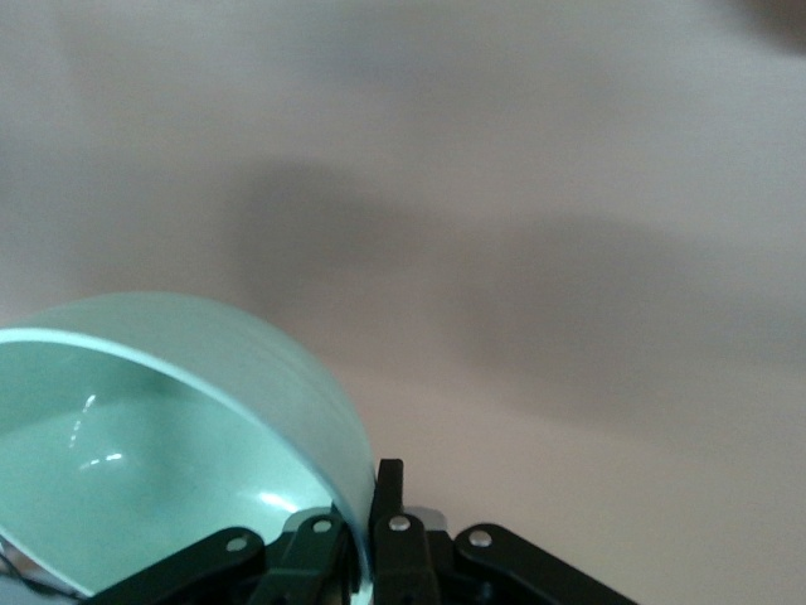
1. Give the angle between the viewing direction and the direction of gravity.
Approx. 35°
